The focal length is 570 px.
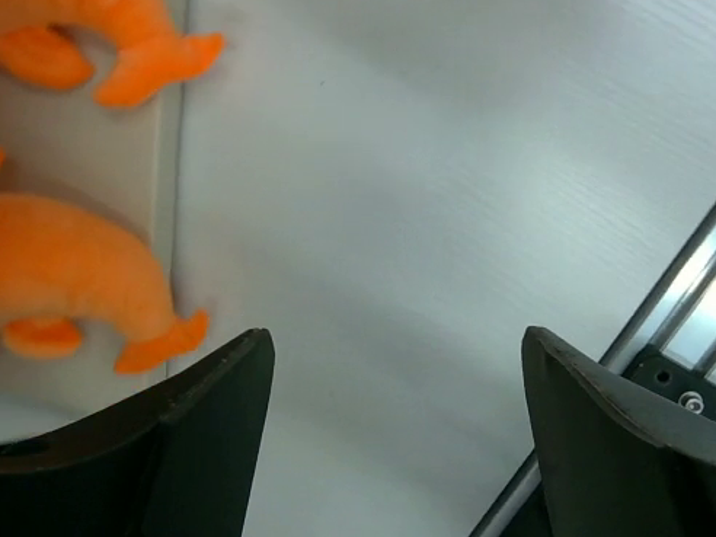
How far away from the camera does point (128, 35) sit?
0.278m

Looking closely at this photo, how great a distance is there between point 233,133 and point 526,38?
0.560 feet

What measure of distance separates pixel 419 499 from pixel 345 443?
0.061m

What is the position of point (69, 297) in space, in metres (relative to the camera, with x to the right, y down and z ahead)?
(-0.144, 0.015, 0.291)

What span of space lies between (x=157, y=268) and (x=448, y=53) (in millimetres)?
195

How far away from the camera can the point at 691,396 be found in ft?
1.010

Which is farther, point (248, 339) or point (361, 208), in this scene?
point (361, 208)

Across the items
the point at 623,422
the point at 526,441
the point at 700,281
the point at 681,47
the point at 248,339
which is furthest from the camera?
the point at 526,441

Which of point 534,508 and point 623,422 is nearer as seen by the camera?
point 623,422

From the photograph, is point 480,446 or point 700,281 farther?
point 480,446

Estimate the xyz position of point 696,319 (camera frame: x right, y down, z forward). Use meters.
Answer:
(0.190, 0.029, 0.306)

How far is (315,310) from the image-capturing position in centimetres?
34.8

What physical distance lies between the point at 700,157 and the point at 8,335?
0.381 metres

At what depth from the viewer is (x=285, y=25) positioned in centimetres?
31.5

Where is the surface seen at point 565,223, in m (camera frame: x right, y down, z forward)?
(0.115, -0.025, 0.309)

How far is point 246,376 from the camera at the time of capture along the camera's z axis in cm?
12.9

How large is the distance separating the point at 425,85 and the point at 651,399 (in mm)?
248

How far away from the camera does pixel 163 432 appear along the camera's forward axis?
86 mm

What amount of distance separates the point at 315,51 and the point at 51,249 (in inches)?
6.68

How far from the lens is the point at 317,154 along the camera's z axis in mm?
327

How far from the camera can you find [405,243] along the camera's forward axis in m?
0.329

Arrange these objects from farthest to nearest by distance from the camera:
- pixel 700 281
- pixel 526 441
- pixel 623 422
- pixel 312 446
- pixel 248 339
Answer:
1. pixel 312 446
2. pixel 526 441
3. pixel 700 281
4. pixel 248 339
5. pixel 623 422

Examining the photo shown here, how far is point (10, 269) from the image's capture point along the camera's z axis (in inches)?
10.83
